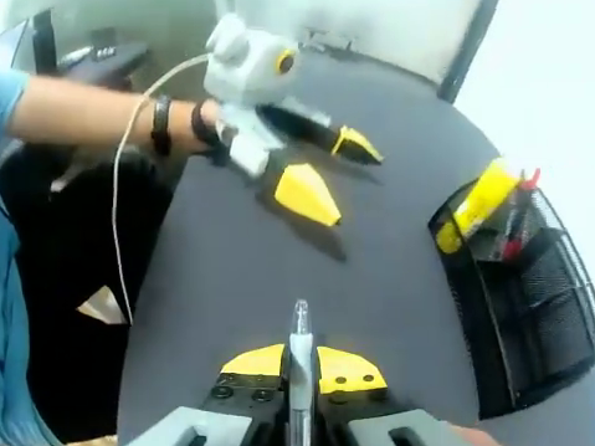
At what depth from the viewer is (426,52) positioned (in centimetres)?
69.3

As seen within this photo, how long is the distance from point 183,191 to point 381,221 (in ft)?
0.671

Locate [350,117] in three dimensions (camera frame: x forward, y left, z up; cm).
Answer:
(42.2, -9.1, 18.3)

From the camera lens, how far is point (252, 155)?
7.48 inches

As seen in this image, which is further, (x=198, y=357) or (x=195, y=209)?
(x=195, y=209)

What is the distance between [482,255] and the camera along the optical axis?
0.245 meters

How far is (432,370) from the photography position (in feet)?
0.549

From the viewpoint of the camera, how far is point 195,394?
131mm

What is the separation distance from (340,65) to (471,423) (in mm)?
850

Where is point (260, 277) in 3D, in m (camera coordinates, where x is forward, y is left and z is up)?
(0.197, 0.029, -0.042)

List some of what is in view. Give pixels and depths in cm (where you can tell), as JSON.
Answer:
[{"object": "dark wristband", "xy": [163, 124], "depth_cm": 24.2}, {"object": "slim clear-barrelled pen", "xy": [298, 395]}, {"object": "round table", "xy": [234, 290], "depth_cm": 18.7}]

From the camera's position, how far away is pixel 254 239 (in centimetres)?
22.0

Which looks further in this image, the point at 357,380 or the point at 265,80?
the point at 265,80

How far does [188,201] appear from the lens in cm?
23.2

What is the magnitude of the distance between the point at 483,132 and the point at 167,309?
0.854 meters

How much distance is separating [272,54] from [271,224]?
0.492ft

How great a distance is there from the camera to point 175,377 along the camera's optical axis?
135 millimetres

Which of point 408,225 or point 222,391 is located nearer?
point 222,391
